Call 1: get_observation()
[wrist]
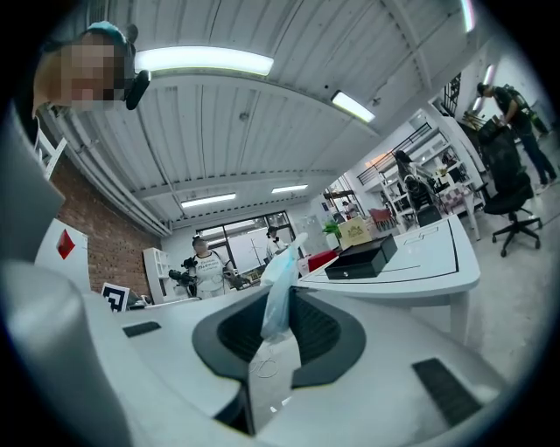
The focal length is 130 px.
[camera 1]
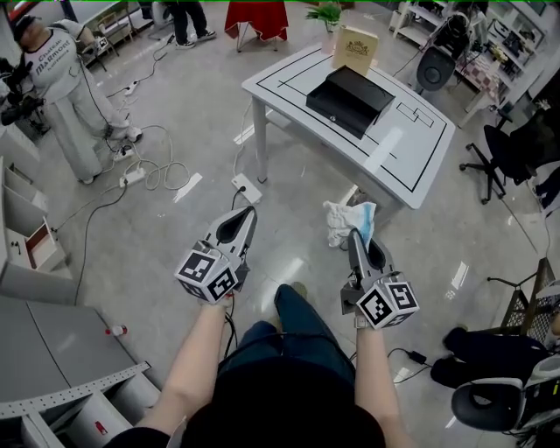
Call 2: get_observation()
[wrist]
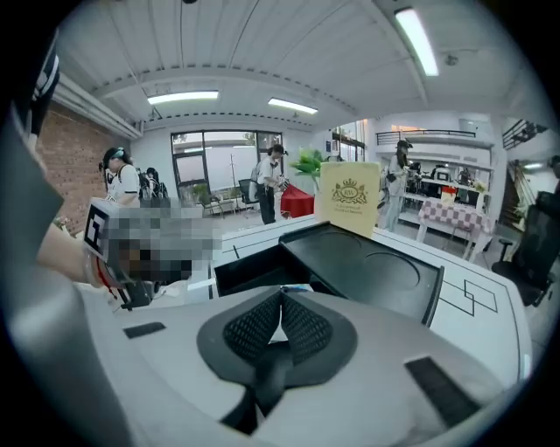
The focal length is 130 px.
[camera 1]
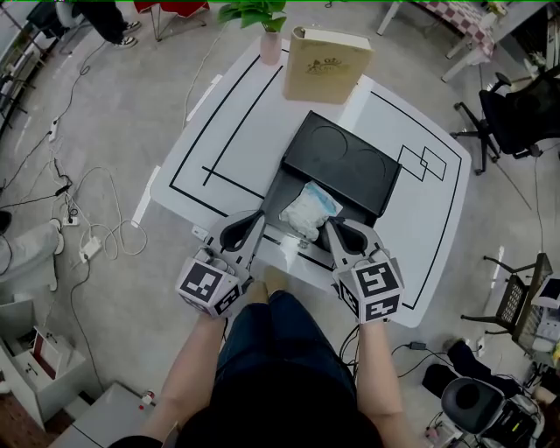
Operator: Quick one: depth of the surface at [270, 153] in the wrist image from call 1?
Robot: Looks like 2.65 m.
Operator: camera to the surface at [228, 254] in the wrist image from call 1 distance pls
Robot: About 4.31 m.
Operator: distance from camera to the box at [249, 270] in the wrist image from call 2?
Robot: Roughly 0.24 m.
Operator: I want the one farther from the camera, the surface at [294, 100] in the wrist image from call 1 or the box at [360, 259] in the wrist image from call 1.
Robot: That's the surface at [294, 100] in the wrist image from call 1.
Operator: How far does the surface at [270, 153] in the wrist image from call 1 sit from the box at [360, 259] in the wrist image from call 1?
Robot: I'd say 2.72 m.
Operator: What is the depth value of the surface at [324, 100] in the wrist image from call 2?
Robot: The depth is 2.38 m.
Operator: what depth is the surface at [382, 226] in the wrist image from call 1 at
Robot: Roughly 4.93 m from the viewpoint.
